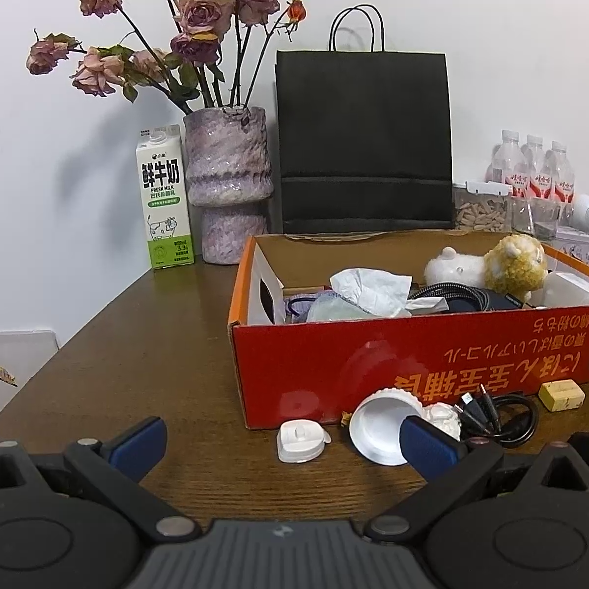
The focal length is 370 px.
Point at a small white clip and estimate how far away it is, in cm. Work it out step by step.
Location: (299, 441)
Edge pixels: (276, 441), (329, 441)
Span in pixels = 329 − 276 = 53 px
Actual span ≈ 3.1 cm
Distance = focal length × actual span / span in pixels = 370 × 3.1 / 53 = 21.6 cm
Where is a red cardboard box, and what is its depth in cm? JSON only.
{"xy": [434, 358], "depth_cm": 19.8}
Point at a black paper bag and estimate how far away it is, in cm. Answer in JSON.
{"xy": [363, 142], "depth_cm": 47.5}
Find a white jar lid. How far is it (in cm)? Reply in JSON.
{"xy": [377, 427], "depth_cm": 18.5}
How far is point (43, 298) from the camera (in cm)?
74.5
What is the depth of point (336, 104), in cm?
45.5
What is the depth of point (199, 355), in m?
0.32
